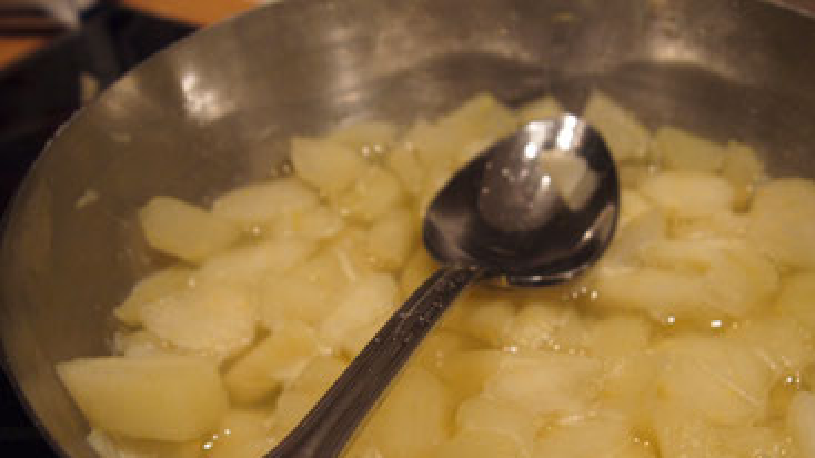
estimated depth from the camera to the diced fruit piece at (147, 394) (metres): 0.22
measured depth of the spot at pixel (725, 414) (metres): 0.23
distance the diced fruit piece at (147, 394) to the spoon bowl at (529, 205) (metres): 0.11
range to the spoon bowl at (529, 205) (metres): 0.28
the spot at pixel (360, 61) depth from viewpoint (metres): 0.31
